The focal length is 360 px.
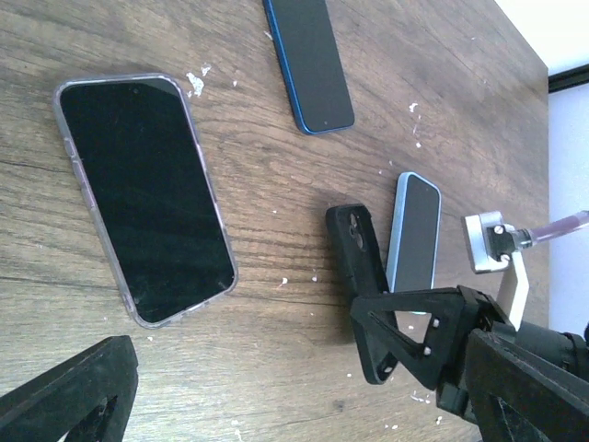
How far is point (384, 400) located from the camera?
0.369m

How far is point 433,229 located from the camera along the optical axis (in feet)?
1.387

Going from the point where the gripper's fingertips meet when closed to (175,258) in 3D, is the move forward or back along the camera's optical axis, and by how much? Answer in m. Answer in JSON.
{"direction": "forward", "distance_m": 0.133}

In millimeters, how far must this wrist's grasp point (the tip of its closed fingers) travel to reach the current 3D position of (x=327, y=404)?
258

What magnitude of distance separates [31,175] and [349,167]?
9.98 inches

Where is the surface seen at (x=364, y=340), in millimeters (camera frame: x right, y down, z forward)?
(54, 94, 292)

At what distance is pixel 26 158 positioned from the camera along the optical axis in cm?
19.1

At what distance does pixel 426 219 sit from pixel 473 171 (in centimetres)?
17.0

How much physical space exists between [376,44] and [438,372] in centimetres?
33.3

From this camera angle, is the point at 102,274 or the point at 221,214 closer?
the point at 102,274

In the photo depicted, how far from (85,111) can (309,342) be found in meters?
0.235

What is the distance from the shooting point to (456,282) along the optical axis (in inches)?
18.76

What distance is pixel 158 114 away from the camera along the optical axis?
0.225 metres

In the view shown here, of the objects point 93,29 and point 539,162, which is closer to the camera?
point 93,29

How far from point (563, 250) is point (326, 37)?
2.309 feet

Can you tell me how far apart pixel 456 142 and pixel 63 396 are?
1.724 ft

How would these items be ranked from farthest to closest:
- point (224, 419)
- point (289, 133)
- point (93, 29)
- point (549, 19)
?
1. point (549, 19)
2. point (289, 133)
3. point (224, 419)
4. point (93, 29)

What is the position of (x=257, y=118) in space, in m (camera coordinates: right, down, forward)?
(-0.033, -0.084, 0.287)

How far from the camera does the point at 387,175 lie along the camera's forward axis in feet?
1.287

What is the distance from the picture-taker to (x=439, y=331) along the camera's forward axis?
0.798ft

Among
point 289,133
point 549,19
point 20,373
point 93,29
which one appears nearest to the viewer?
point 20,373

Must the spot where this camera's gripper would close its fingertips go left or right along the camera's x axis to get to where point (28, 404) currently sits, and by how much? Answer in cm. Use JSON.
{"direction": "left", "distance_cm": 4.6}

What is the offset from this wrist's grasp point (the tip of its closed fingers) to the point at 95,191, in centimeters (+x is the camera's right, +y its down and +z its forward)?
(-11.5, -5.3, 10.6)

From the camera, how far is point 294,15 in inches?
12.11

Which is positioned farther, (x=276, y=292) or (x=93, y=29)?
(x=276, y=292)

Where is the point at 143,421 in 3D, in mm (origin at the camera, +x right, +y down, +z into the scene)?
(-96, 122, 221)

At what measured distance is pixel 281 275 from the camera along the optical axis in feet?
0.964
